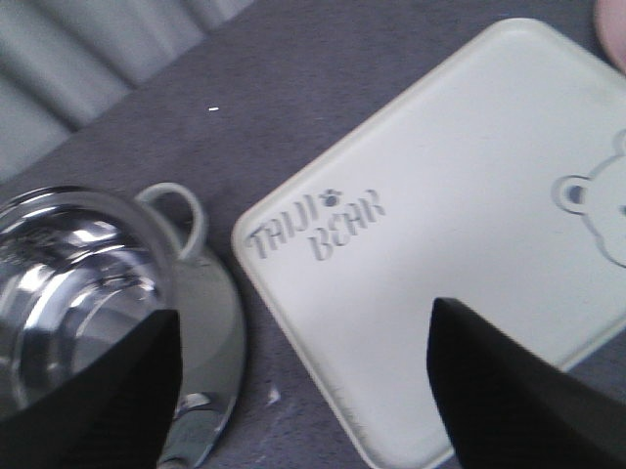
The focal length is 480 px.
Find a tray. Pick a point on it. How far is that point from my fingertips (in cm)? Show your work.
Where the fingertips would meet: pixel (303, 333), depth ≈ 12.0 cm
Tray: pixel (474, 192), depth ≈ 43.2 cm
Forward = object depth - fingertip depth = 43.2 - 12.0 = 31.2 cm
Right of the fingertips ≈ 15.3 cm
Down from the fingertips ≈ -4.8 cm
Total distance = √(forward² + right² + down²) = √(31.2² + 15.3² + (-4.8)²) = 35.1 cm
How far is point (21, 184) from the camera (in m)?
0.612
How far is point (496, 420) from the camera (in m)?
0.081
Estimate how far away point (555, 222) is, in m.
0.402
